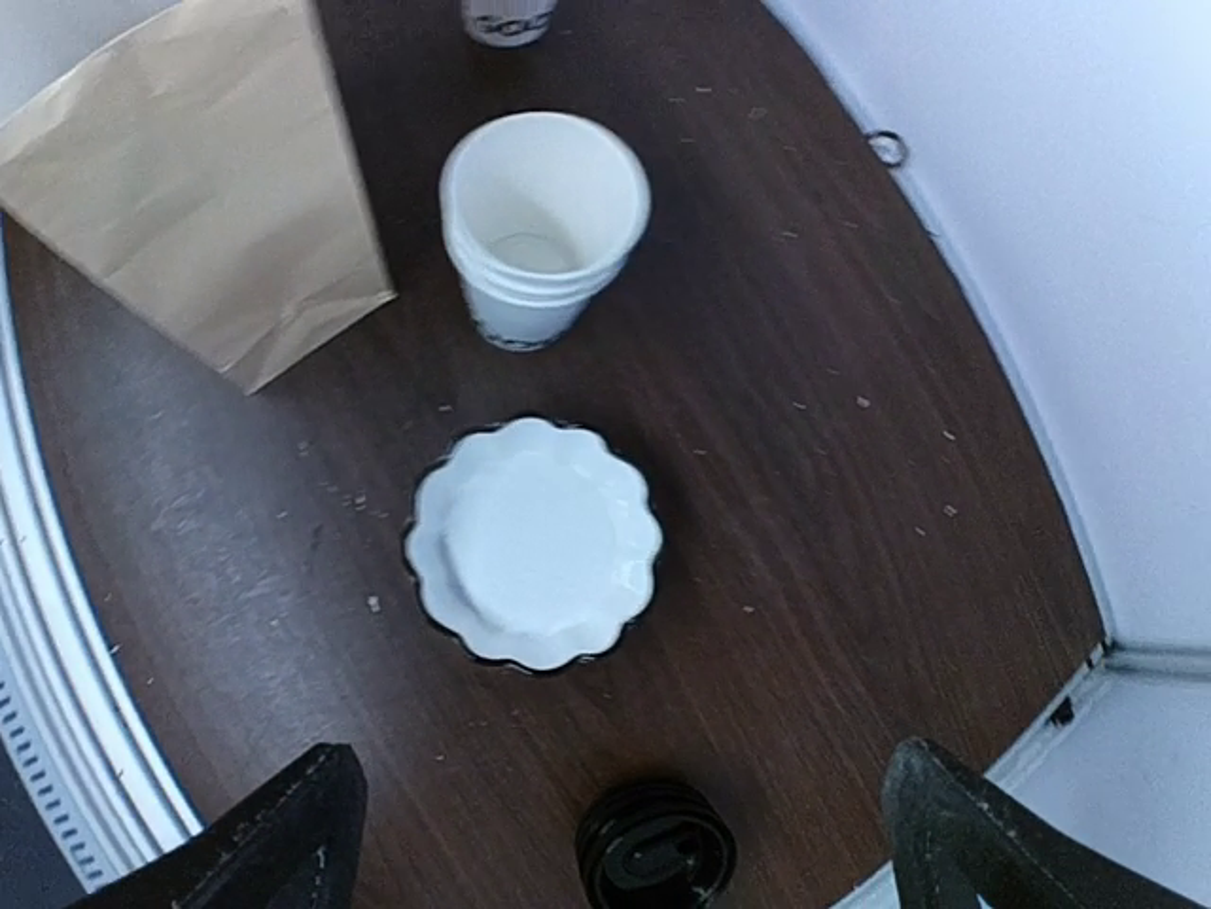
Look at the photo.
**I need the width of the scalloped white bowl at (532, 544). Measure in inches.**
5.2 in, roughly.

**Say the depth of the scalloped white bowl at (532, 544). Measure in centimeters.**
About 37.0 cm from the camera.

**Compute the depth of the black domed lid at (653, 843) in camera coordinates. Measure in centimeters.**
The camera is 32.0 cm from the black domed lid at (653, 843).

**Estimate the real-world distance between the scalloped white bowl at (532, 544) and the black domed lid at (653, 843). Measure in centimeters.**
It comes to 19.0 cm.

